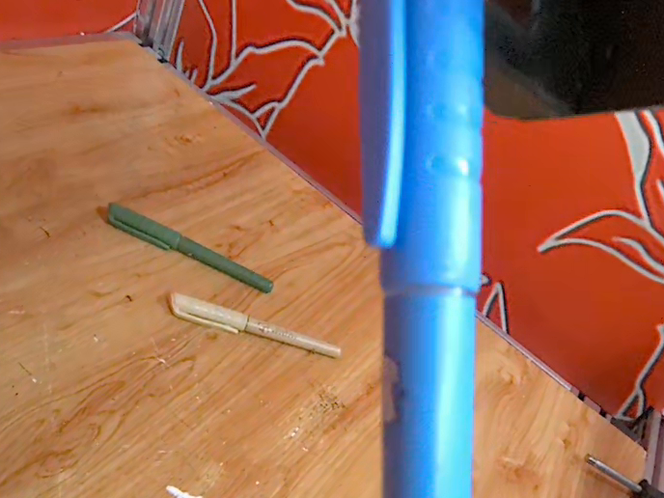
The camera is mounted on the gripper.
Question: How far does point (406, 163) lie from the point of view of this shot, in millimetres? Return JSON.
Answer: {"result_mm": 80}

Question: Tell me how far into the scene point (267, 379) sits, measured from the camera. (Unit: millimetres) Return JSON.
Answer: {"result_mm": 492}

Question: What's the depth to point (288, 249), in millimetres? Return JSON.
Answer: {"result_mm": 629}

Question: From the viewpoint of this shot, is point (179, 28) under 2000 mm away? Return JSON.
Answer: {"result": true}

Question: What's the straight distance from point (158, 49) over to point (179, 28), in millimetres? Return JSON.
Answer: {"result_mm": 34}

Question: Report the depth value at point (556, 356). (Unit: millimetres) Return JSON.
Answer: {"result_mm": 741}

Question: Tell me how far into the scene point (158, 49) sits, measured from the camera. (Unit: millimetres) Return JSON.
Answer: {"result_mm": 871}

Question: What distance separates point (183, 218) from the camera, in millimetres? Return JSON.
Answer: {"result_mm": 597}

